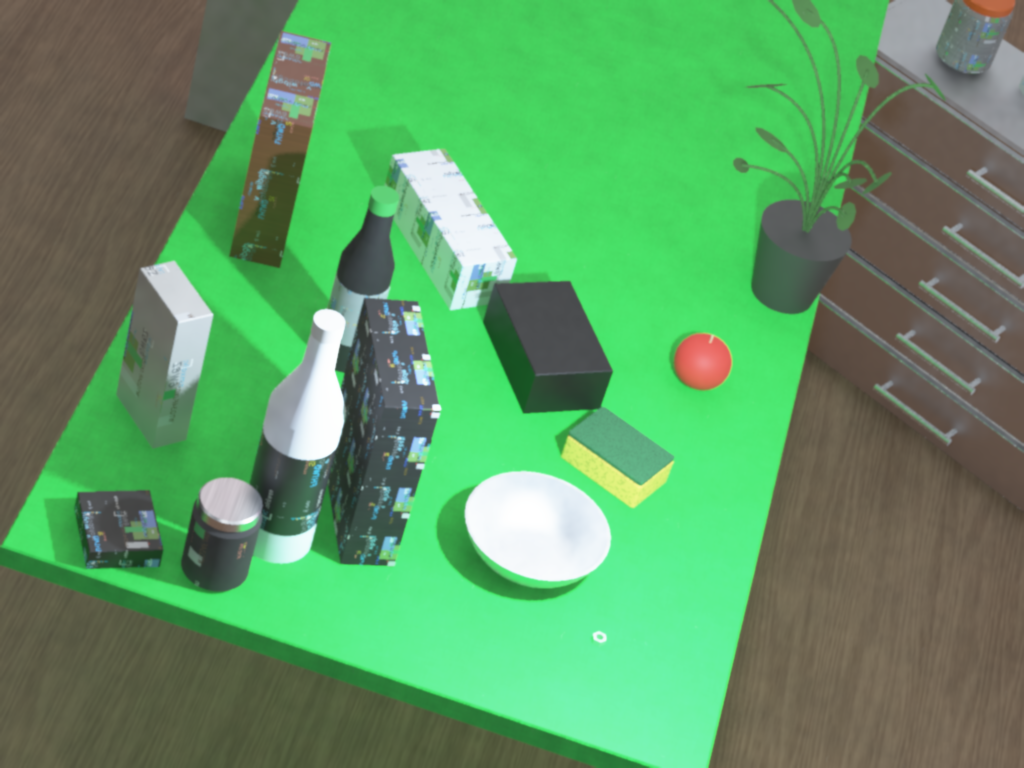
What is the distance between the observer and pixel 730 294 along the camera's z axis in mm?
3331

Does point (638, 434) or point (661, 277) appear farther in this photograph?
point (661, 277)

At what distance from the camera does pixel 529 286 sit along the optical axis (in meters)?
3.158

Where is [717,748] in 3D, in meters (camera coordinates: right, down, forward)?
(0.278, 0.493, 3.788)

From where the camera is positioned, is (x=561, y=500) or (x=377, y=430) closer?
(x=377, y=430)

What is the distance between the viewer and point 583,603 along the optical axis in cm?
290.1

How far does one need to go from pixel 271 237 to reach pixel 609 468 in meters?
0.472

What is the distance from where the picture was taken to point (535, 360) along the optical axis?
306.8 centimetres

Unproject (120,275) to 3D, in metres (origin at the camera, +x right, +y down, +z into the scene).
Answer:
(-0.587, -0.163, 4.204)

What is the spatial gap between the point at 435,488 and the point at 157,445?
29.7 cm

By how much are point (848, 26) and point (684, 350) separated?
0.837 meters

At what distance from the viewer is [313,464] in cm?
275.3

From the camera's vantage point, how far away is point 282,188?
3099mm

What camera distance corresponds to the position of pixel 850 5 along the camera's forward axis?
385.5 centimetres

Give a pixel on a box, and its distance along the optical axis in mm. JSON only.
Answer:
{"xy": [118, 529], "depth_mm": 2790}

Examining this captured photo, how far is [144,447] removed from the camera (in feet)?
9.577

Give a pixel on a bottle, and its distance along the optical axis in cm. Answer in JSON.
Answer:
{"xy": [299, 446], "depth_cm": 273.2}

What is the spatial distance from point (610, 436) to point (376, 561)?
1.064 ft

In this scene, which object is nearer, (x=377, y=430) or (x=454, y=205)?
(x=377, y=430)
